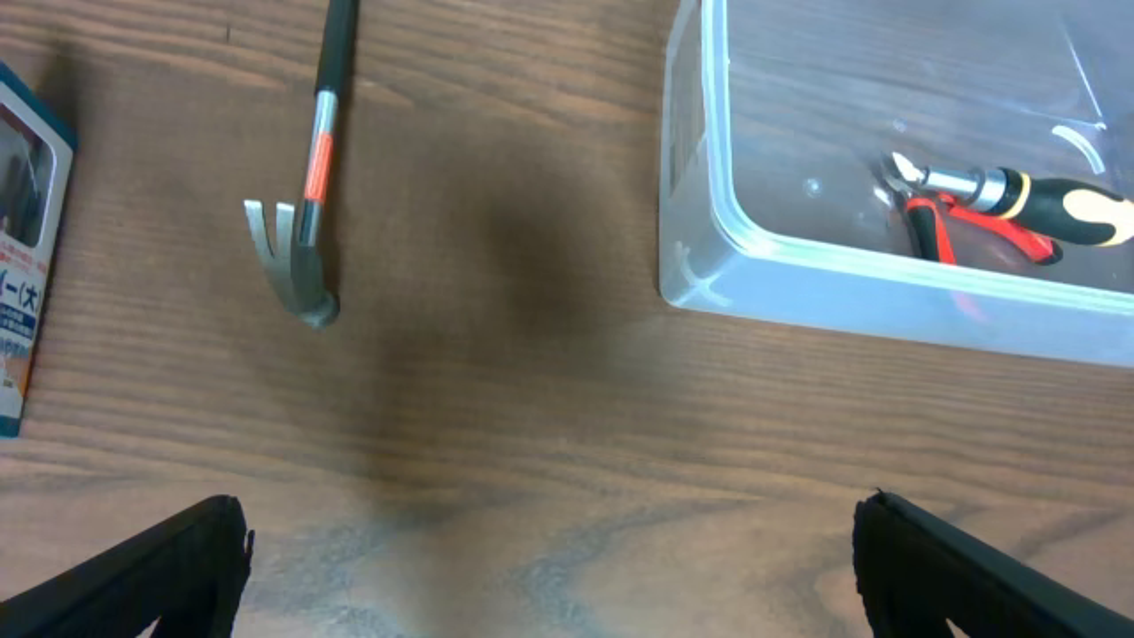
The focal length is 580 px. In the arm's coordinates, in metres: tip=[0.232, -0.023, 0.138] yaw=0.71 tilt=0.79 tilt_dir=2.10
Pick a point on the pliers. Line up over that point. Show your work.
Pliers: pixel (931, 206)
Spot straight below the gripper: (500, 514)
Gap right in the image ≈ 0.211 m
Gap up in the image ≈ 0.152 m
Image right, in the arm's axes = (cos(yaw), sin(yaw)) = (cos(0.71), sin(0.71)) = (0.758, 0.652)
Image up, in the arm's axes = (-sin(yaw), cos(yaw)) = (-0.652, 0.758)
Move = gap right × image right + gap up × image up = 0.211 × (0.758, 0.652) + 0.152 × (-0.652, 0.758) = (0.061, 0.253) m
Target = tip + move = (0.232, -0.023) + (0.061, 0.253) = (0.293, 0.230) m
Length of the move = √(0.061² + 0.253²) = 0.260 m
Lined up before moving (within 0.02 m)? 0.260 ≥ 0.02, so no
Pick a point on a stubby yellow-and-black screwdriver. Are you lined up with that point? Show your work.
Stubby yellow-and-black screwdriver: pixel (1065, 210)
Spot straight below the gripper: (500, 514)
Gap right in the image ≈ 0.273 m
Gap up in the image ≈ 0.147 m
Image right, in the arm's axes = (cos(yaw), sin(yaw)) = (cos(0.71), sin(0.71)) = (0.758, 0.652)
Image up, in the arm's axes = (-sin(yaw), cos(yaw)) = (-0.652, 0.758)
Move = gap right × image right + gap up × image up = 0.273 × (0.758, 0.652) + 0.147 × (-0.652, 0.758) = (0.111, 0.289) m
Target = tip + move = (0.232, -0.023) + (0.111, 0.289) = (0.343, 0.266) m
Length of the move = √(0.111² + 0.289²) = 0.310 m
Lined up (within 0.02 m)? 0.310 ≥ 0.02, so no
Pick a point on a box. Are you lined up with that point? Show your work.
Box: pixel (38, 140)
Spot straight below the gripper: (500, 514)
Gap right in the image ≈ -0.194 m
Gap up in the image ≈ 0.140 m
Image right, in the arm's axes = (cos(yaw), sin(yaw)) = (cos(0.71), sin(0.71)) = (0.758, 0.652)
Image up, in the arm's axes = (-sin(yaw), cos(yaw)) = (-0.652, 0.758)
Move = gap right × image right + gap up × image up = -0.194 × (0.758, 0.652) + 0.140 × (-0.652, 0.758) = (-0.238, -0.020) m
Target = tip + move = (0.232, -0.023) + (-0.238, -0.020) = (-0.006, -0.043) m
Length of the move = √((-0.238)² + (-0.020)²) = 0.239 m
Lined up (within 0.02 m)? 0.239 ≥ 0.02, so no
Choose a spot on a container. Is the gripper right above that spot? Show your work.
Container: pixel (817, 85)
Spot straight below the gripper: (500, 514)
Gap right in the image ≈ 0.172 m
Gap up in the image ≈ 0.238 m
Image right, in the arm's axes = (cos(yaw), sin(yaw)) = (cos(0.71), sin(0.71)) = (0.758, 0.652)
Image up, in the arm's axes = (-sin(yaw), cos(yaw)) = (-0.652, 0.758)
Move = gap right × image right + gap up × image up = 0.172 × (0.758, 0.652) + 0.238 × (-0.652, 0.758) = (-0.025, 0.293) m
Target = tip + move = (0.232, -0.023) + (-0.025, 0.293) = (0.207, 0.270) m
Length of the move = √((-0.025)² + 0.293²) = 0.294 m
Lined up (within 0.02 m)? 0.294 ≥ 0.02, so no
